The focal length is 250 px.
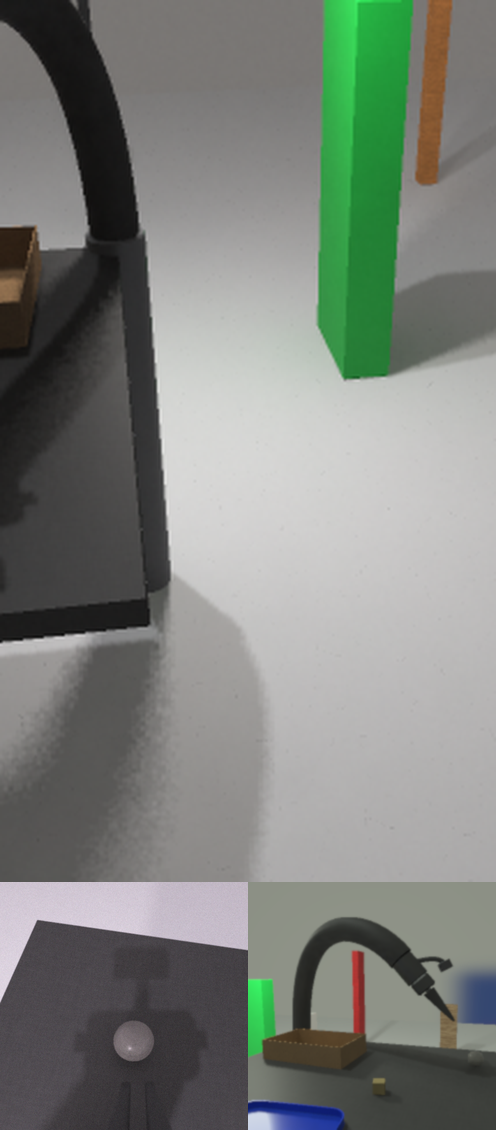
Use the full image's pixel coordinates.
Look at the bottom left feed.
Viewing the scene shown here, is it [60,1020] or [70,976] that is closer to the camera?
[60,1020]

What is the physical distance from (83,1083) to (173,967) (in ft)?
0.56

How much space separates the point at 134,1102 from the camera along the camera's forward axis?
0.784 ft

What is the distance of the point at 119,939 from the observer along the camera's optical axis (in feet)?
1.07

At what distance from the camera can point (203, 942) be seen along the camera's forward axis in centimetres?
114.3

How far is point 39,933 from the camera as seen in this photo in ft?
1.09

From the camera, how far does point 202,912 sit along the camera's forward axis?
1226 mm

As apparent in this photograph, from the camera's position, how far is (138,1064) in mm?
255

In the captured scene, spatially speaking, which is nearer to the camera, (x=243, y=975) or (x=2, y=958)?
(x=243, y=975)

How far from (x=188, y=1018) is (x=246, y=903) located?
1.25m

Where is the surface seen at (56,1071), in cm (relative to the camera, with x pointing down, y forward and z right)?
(6.6, 25.3, -6.8)

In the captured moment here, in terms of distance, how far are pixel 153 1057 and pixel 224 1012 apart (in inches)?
3.90

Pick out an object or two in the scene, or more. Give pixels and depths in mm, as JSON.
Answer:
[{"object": "ball", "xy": [133, 1040], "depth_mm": 226}]

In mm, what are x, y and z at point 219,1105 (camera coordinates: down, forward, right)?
(97, 236, 93)

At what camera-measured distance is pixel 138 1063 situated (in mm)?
255

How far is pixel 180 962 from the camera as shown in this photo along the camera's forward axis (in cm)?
31.1

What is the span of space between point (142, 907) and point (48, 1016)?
1105 mm

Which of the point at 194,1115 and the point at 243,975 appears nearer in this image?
the point at 194,1115
